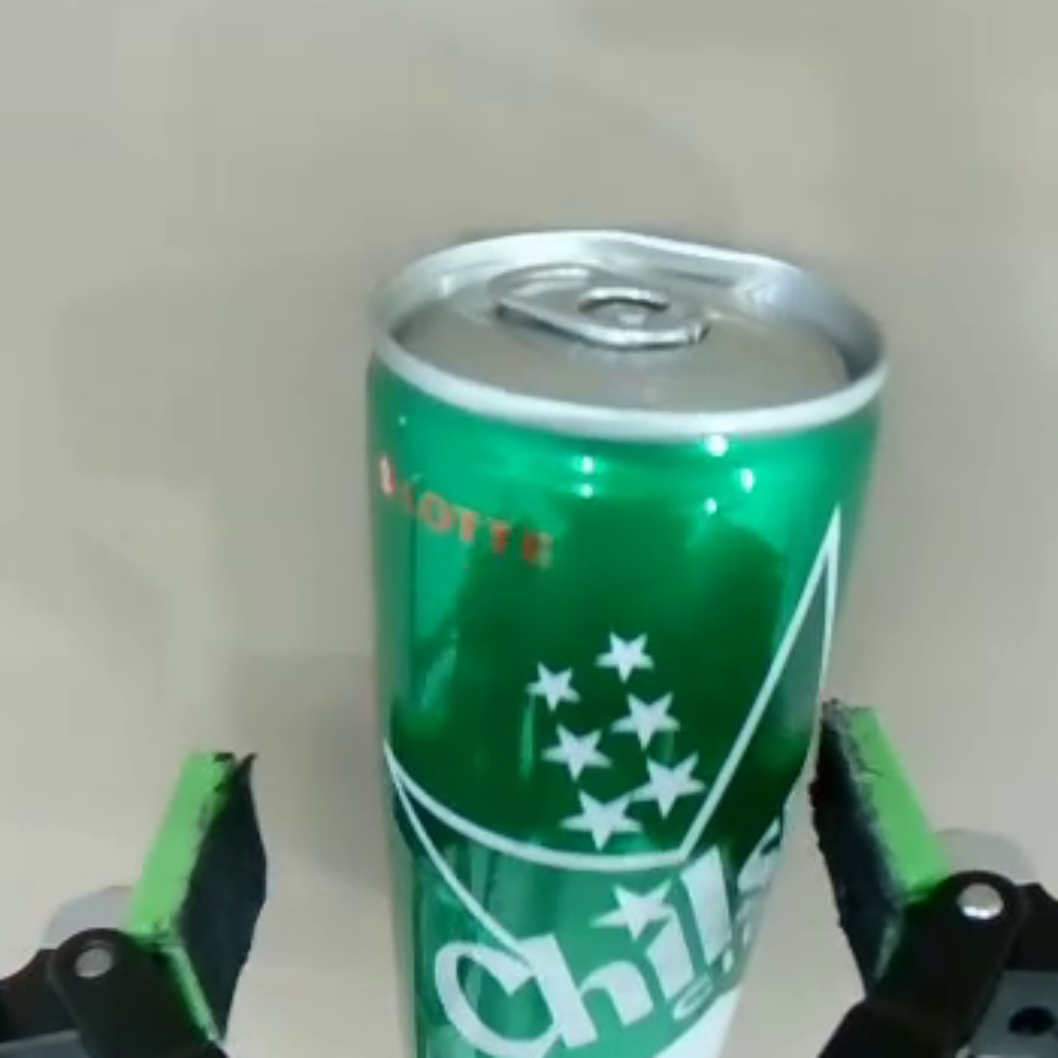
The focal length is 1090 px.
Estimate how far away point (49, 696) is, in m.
0.176
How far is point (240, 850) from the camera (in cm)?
13.0
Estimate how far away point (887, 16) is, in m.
0.115
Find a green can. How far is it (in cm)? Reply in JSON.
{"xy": [615, 717], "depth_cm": 10.5}
